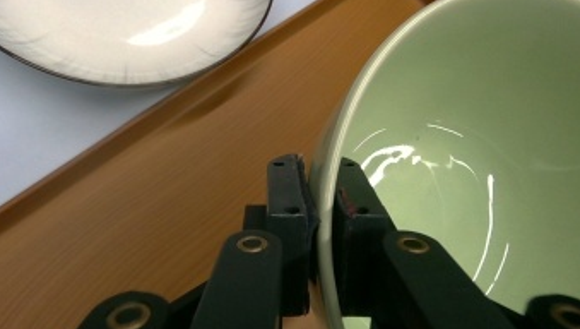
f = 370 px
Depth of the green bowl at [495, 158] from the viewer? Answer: about 6.9 inches
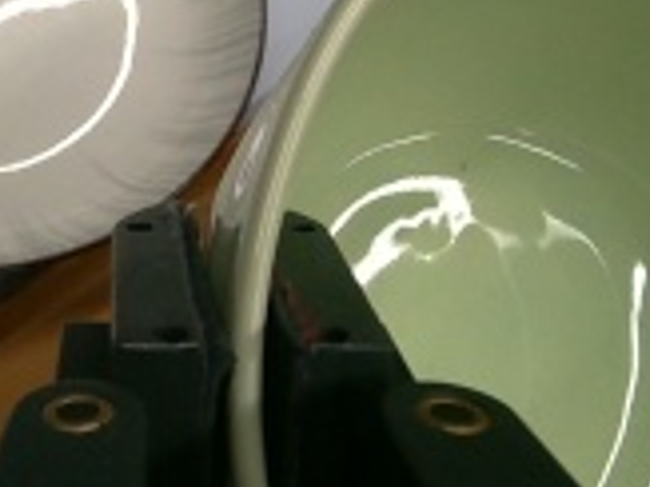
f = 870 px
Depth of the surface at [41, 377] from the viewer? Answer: about 8.7 inches
